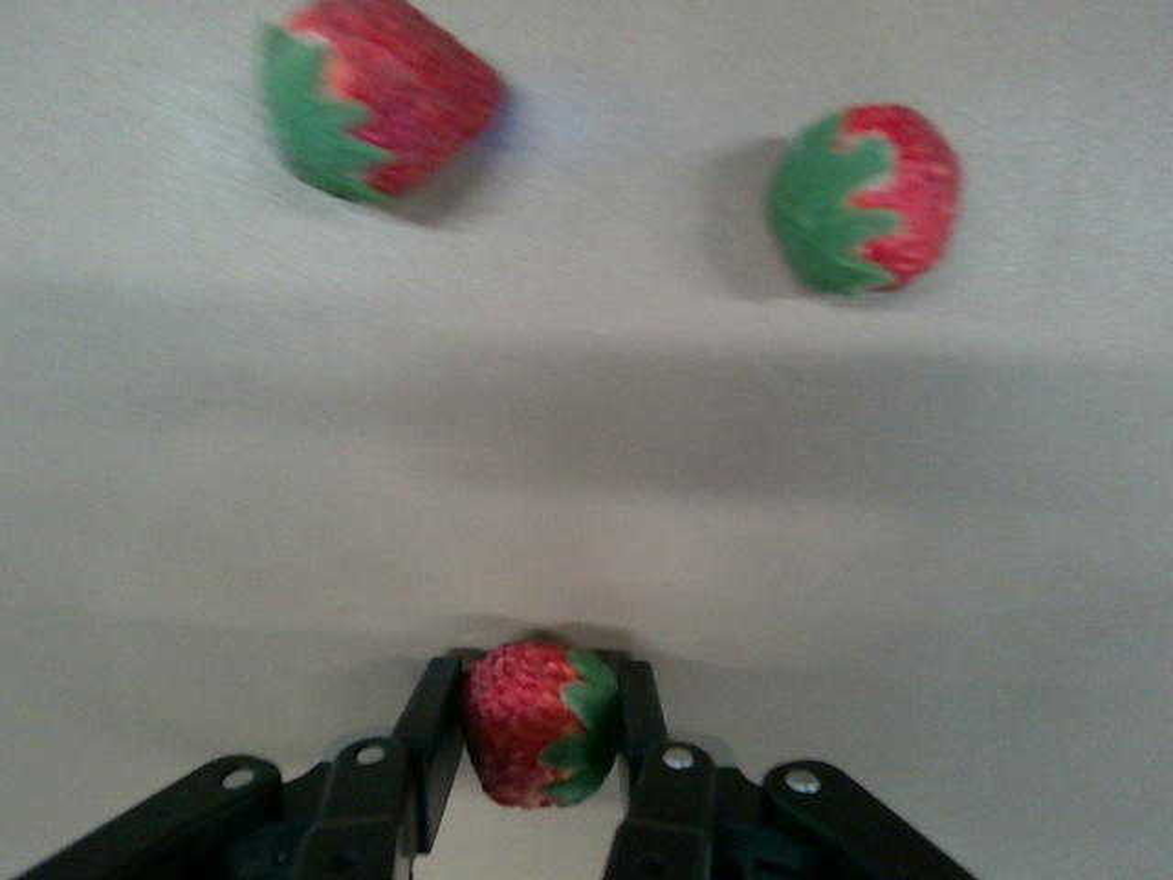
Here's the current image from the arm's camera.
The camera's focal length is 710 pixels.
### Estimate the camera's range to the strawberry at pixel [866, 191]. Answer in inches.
The depth is 4.4 inches.

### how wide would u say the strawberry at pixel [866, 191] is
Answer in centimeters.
Approximately 3.1 centimeters.

